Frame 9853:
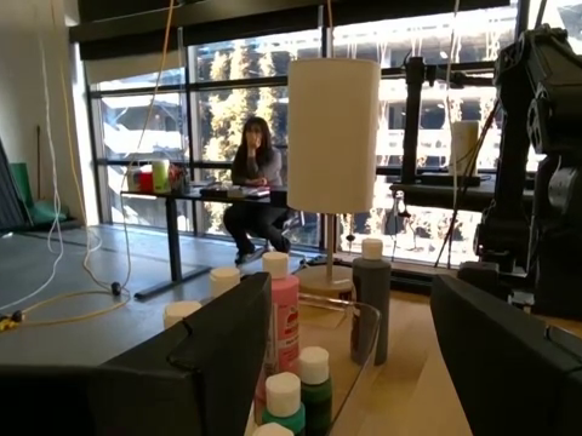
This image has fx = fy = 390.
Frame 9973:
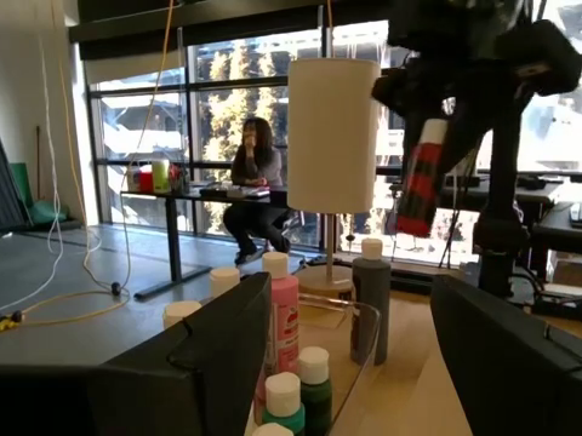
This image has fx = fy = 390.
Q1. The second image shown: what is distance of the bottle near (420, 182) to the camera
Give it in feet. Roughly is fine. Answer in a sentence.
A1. The bottle near (420, 182) appears at a camera distance of 1 ft.

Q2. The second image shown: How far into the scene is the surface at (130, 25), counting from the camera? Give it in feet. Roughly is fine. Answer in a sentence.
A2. In camera coordinates, the surface at (130, 25) has a depth of 13 ft.

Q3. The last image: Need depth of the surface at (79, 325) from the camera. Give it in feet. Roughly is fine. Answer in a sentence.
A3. In camera coordinates, the surface at (79, 325) has a depth of 8 ft.

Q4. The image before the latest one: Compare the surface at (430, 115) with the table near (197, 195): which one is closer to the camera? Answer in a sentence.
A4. Between the surface at (430, 115) and the table near (197, 195), the one closer to the camera is the table near (197, 195).

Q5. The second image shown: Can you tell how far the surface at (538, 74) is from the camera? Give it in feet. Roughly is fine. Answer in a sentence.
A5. From the lens, the surface at (538, 74) is about 1 ft away.

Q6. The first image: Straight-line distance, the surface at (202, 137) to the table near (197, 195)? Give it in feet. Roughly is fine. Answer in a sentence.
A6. Measured in 3D, the distance from the surface at (202, 137) to the table near (197, 195) is 6 ft.

